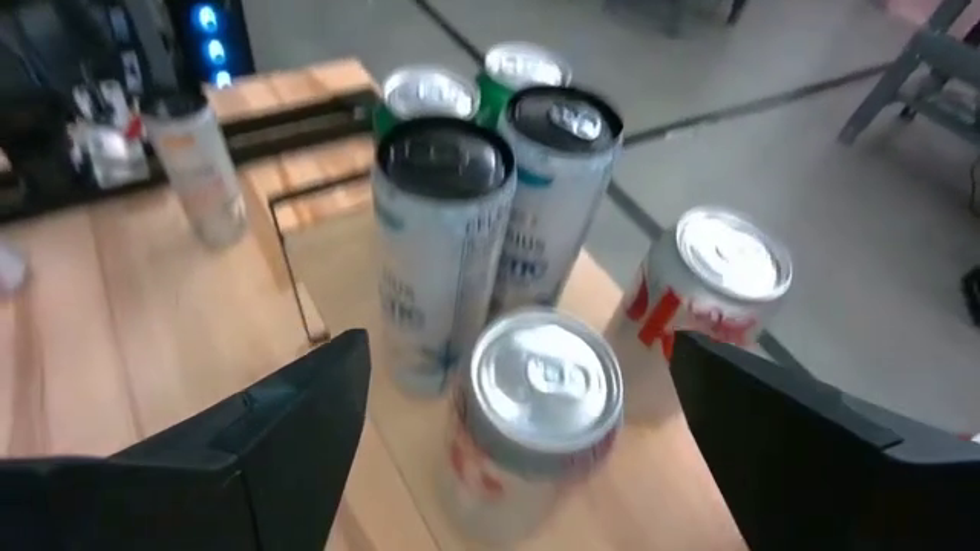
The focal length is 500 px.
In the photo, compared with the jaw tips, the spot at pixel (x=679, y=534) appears lower.
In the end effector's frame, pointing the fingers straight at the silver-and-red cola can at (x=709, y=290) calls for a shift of 0.086 m right and 0.027 m down.
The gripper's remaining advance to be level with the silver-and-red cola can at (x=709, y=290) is 0.103 m.
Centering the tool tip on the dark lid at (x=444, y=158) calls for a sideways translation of 0.027 m left.
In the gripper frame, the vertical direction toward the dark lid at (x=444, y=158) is up.
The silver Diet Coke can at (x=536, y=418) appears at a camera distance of 0.164 m.
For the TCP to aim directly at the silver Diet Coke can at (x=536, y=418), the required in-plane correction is 0.006 m right and 0.047 m down.
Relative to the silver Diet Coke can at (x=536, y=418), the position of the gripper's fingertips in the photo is higher.
